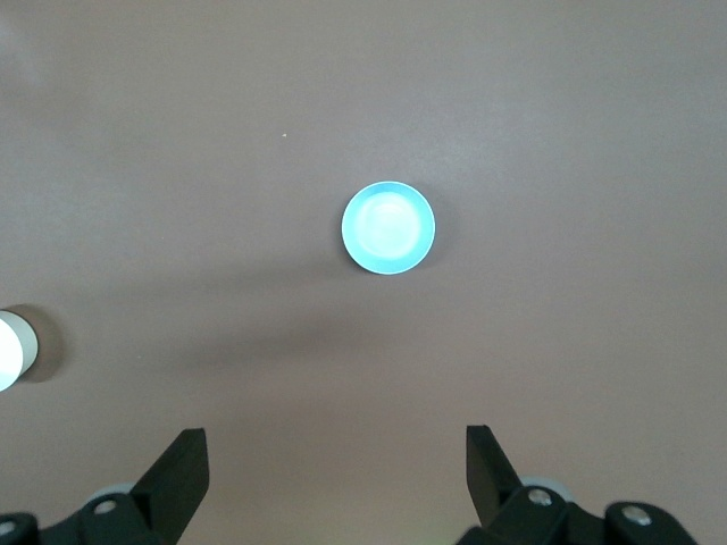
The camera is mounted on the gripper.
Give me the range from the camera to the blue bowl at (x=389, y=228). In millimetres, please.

About 601 mm

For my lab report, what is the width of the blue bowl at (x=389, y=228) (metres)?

About 0.123 m

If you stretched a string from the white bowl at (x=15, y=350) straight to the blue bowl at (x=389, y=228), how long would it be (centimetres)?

About 53.3 cm

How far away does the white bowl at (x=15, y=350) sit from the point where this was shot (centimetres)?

About 59.0 cm

